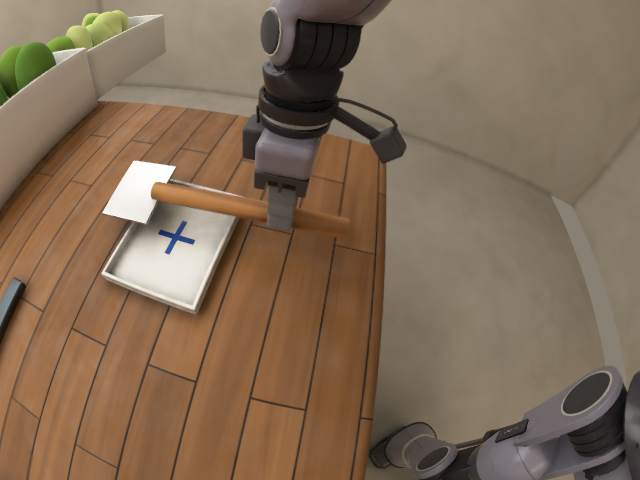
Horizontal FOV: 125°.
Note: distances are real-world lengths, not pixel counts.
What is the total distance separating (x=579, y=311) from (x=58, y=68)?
2591mm

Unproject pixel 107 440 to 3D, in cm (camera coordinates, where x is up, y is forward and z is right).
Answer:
(-21.3, 20.0, -22.6)

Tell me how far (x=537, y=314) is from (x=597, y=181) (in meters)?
1.700

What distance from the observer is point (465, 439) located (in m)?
0.869

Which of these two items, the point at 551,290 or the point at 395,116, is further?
the point at 395,116

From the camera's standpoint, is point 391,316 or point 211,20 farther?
point 211,20

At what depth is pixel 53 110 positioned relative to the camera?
0.383 m

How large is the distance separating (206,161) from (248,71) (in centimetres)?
171.9

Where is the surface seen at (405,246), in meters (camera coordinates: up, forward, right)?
(-0.032, 1.382, 0.415)

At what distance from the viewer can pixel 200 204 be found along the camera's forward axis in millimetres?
341

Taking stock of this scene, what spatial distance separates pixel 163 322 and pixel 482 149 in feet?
7.647

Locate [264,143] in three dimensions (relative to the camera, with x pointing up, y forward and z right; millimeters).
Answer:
(78, 224, -45)

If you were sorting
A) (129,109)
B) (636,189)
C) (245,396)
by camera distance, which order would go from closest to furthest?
(245,396) < (129,109) < (636,189)

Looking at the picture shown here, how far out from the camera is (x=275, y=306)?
0.337 meters

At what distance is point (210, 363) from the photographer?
0.282m

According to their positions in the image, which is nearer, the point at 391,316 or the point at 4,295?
the point at 4,295

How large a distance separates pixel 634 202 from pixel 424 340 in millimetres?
2199

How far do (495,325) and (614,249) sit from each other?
1616 mm

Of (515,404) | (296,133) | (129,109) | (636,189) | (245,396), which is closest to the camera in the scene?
(296,133)

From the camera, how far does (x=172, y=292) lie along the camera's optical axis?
1.030 feet

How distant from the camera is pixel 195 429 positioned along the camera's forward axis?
237 millimetres

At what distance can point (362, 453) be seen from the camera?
25.2 centimetres

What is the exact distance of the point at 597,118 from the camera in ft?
4.588
